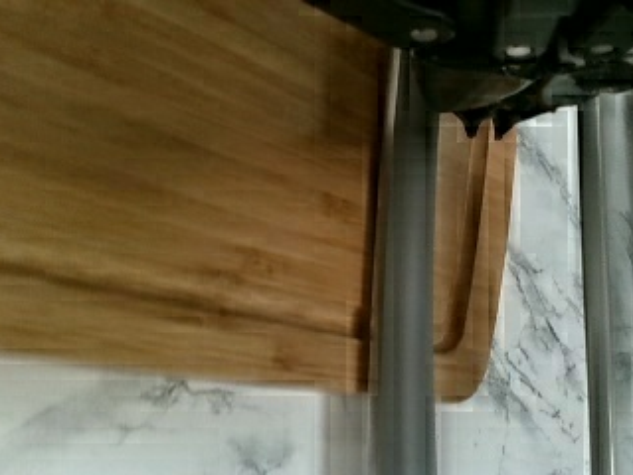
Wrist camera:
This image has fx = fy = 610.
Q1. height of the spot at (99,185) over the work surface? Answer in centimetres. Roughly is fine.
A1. 2 cm.

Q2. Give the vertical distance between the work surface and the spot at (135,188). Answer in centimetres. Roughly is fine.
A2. 2 cm.

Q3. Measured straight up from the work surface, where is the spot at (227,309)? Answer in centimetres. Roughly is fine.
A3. 2 cm.

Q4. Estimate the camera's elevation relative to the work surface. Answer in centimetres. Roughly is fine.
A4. 16 cm.

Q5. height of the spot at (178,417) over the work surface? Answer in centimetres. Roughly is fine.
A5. 0 cm.

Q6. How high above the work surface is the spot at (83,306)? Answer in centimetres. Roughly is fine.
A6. 2 cm.

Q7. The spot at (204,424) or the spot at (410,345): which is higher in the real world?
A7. The spot at (410,345).

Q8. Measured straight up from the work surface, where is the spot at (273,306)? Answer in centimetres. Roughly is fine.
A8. 2 cm.

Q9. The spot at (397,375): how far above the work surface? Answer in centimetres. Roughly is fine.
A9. 3 cm.

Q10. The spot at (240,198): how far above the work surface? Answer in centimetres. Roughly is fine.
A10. 2 cm.

